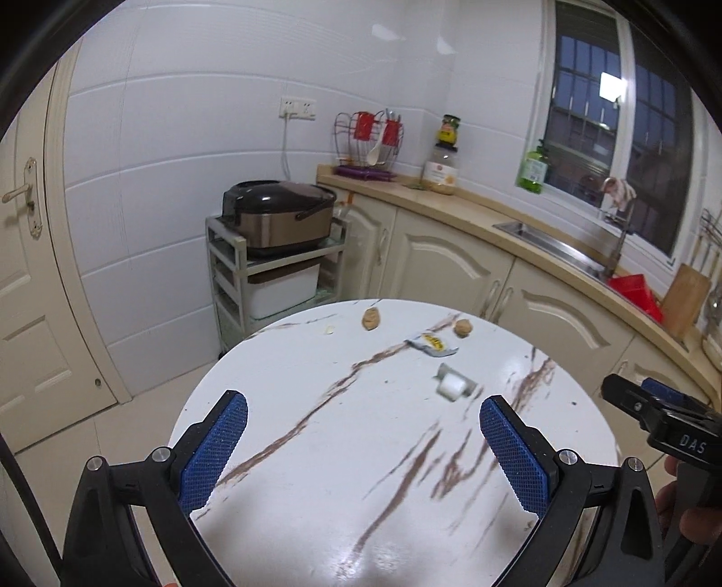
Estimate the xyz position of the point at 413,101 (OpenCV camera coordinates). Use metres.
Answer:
(0.226, -1.023, 1.084)

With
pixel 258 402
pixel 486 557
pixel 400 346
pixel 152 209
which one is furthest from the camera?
pixel 152 209

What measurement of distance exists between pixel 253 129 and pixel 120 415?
1206 mm

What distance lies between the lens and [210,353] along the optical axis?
1160mm

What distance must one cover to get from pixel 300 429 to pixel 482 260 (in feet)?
2.499

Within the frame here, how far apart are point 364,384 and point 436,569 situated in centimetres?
22.3

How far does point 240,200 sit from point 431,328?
704 mm

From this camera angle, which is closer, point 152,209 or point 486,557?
point 486,557

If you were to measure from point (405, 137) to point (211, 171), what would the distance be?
34.55 inches

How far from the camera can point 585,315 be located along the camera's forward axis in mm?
669

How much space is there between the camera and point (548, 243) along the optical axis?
100.5 cm

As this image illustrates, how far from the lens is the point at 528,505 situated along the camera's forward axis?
0.220ft

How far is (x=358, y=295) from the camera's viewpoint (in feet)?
4.097

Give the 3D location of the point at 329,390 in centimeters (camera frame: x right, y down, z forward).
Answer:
(-4.0, 7.8, 32.8)

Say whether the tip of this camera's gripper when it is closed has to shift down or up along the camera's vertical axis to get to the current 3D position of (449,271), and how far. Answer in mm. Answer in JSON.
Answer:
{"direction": "up", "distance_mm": 199}

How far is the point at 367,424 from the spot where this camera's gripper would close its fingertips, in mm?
182

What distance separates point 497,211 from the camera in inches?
47.10

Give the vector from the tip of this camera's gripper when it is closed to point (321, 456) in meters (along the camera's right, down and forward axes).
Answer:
(-0.040, 0.092, 0.126)

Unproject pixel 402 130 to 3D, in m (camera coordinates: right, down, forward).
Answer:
(0.176, -0.889, 1.165)

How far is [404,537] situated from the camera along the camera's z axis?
0.199 meters

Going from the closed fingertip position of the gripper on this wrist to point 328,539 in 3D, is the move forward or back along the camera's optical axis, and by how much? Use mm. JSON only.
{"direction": "forward", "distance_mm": 60}

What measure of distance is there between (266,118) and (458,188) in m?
0.934

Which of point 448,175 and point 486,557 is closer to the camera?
point 486,557

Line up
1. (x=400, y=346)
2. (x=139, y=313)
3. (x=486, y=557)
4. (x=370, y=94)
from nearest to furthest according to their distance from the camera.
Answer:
1. (x=486, y=557)
2. (x=400, y=346)
3. (x=139, y=313)
4. (x=370, y=94)

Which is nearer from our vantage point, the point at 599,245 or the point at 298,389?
the point at 298,389

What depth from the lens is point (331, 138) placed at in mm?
1059

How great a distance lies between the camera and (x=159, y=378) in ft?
3.303
